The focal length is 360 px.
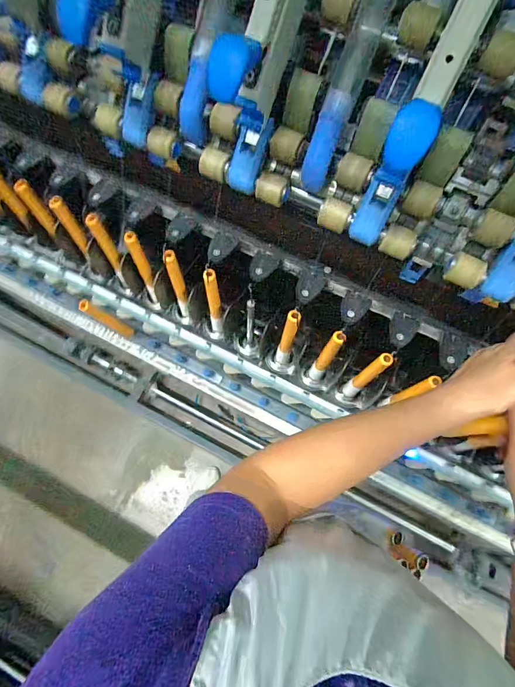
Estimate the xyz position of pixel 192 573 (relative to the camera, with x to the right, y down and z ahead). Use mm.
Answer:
(-47, 165, 255)

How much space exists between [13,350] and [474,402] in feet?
5.299

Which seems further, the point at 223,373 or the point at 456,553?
the point at 456,553

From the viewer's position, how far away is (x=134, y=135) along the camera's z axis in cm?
39.4

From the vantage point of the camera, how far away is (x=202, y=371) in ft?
2.633

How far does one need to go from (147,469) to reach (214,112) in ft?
4.036

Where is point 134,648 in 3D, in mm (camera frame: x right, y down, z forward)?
(-73, 179, 209)

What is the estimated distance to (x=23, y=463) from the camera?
1378mm

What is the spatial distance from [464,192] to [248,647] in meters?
0.397

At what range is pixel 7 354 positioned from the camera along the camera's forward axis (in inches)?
56.78

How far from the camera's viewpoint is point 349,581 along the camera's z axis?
9.97 inches

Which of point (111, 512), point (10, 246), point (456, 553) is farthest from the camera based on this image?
point (111, 512)

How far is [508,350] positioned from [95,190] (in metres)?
0.586

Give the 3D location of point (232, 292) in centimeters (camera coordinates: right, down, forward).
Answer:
(-4.2, -8.4, 58.6)

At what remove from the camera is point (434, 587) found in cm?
112.6

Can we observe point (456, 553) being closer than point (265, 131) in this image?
No

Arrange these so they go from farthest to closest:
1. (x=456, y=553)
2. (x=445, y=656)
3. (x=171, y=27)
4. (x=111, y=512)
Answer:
1. (x=111, y=512)
2. (x=456, y=553)
3. (x=171, y=27)
4. (x=445, y=656)

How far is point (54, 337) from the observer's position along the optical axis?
1340mm

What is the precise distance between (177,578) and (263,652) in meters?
0.087

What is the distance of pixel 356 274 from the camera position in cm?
49.7

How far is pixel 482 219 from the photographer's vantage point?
1.067 feet

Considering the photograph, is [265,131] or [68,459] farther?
[68,459]

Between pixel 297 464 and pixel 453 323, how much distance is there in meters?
0.290
